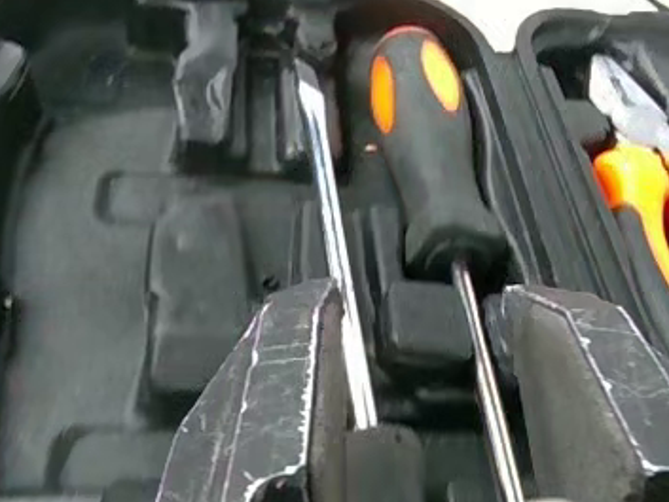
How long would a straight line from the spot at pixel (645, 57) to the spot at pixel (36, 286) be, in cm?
19.7

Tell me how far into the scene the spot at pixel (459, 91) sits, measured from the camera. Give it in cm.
20.9

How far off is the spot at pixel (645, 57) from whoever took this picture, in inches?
9.5

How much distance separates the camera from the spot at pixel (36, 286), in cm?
16.8

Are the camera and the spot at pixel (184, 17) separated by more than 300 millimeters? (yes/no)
no

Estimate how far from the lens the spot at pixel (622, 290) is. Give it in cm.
16.5

